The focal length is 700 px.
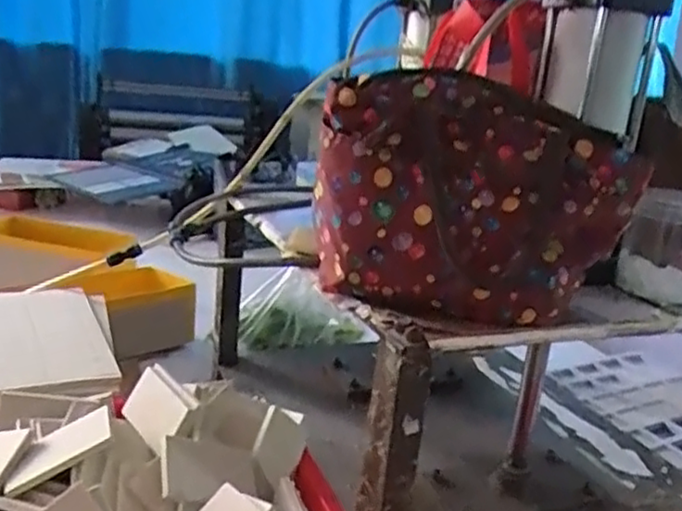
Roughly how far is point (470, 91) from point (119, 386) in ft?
1.481

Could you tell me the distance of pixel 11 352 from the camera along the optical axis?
0.935m

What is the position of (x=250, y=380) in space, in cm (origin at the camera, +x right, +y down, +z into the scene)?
(-13.5, 18.8, 104.4)

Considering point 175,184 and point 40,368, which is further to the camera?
point 175,184

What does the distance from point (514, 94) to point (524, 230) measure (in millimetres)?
121

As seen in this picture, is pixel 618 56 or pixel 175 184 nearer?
pixel 618 56

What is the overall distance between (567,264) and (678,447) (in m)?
0.644

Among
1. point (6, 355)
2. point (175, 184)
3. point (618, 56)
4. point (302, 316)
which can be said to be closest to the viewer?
point (618, 56)

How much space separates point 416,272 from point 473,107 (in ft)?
0.488

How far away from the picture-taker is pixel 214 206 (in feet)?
3.121

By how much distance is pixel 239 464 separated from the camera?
0.628 m

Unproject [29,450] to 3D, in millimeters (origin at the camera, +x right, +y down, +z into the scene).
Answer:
(-259, 162, 578)

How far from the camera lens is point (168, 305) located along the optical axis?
48.21 inches

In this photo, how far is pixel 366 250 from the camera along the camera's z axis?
58.8 cm

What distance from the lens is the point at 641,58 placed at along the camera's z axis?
2.193ft

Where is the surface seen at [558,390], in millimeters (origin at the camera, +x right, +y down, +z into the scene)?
(375, 233, 1201)

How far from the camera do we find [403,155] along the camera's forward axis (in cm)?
57.6

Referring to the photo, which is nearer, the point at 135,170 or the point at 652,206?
the point at 652,206

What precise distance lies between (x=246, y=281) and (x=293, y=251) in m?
0.406

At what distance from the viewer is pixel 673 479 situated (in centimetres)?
87.4

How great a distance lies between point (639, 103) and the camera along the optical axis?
2.251 feet

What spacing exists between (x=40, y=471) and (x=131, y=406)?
0.404 ft

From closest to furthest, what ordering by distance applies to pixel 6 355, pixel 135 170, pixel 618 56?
1. pixel 618 56
2. pixel 6 355
3. pixel 135 170
